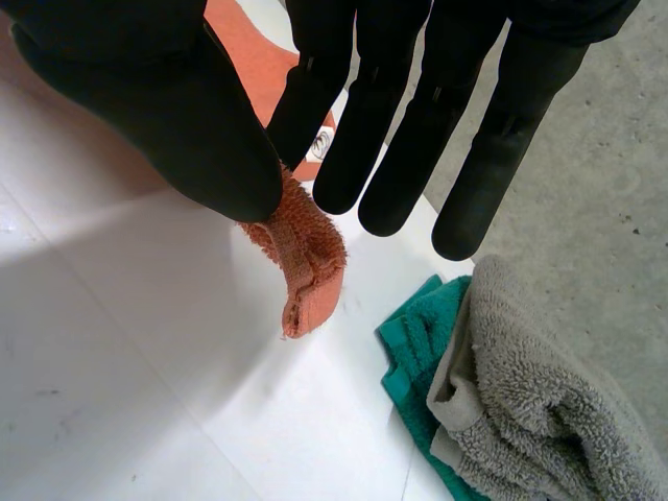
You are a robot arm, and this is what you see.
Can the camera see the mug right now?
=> No
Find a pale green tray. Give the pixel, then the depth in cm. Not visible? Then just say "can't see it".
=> can't see it
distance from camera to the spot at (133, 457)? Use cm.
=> 14.2cm
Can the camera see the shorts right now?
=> No
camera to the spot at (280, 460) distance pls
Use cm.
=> 18.6cm
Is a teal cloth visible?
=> Yes
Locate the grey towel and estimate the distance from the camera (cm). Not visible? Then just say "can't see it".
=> (543, 408), 19.6cm
